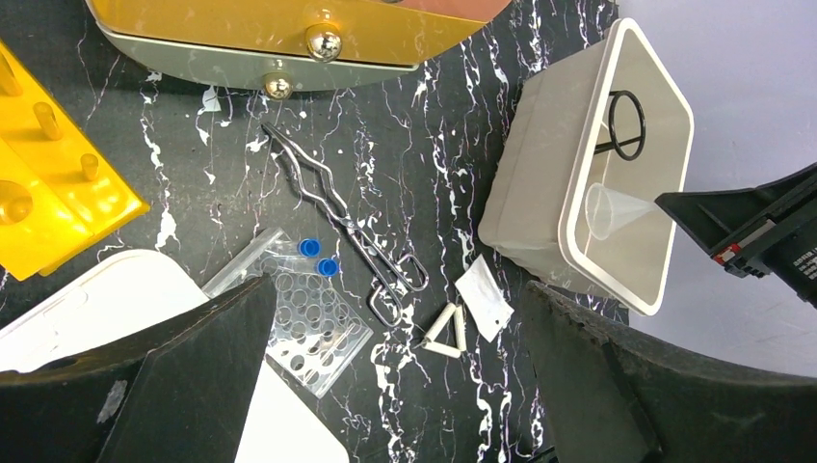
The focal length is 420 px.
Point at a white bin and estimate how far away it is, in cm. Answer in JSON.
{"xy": [535, 224], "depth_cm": 43.0}
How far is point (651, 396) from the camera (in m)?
0.072
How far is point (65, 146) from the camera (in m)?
0.272
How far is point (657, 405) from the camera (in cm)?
7.0
